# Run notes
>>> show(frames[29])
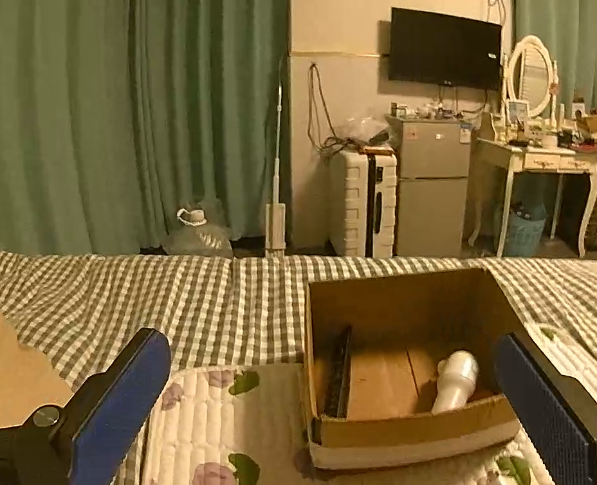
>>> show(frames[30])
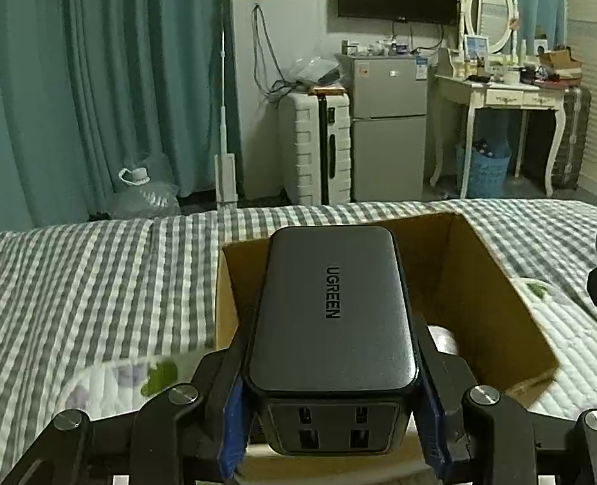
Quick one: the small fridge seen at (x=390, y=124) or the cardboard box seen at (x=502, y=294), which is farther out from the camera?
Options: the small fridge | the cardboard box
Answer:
the small fridge
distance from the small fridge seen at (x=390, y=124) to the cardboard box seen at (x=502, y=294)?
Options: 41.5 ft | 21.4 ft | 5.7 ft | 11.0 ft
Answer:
5.7 ft
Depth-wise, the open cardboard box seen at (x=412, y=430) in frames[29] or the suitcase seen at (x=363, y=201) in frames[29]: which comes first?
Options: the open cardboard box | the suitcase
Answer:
the open cardboard box
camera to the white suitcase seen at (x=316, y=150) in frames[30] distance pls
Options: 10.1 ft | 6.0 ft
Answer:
6.0 ft
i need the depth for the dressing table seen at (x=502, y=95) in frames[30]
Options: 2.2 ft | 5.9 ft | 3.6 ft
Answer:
5.9 ft
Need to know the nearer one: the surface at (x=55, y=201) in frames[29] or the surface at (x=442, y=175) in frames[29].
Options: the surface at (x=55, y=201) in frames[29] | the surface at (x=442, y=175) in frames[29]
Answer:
the surface at (x=55, y=201) in frames[29]
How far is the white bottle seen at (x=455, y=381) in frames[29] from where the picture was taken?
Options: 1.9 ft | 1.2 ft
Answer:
1.2 ft
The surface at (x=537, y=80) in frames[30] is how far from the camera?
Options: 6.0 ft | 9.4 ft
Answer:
6.0 ft
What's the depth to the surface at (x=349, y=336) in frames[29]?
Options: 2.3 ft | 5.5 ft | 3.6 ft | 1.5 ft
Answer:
1.5 ft
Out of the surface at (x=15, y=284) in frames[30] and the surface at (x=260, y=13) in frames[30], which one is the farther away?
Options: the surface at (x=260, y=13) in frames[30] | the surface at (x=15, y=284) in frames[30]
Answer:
the surface at (x=260, y=13) in frames[30]
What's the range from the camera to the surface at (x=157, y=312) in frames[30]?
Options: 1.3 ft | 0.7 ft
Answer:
1.3 ft
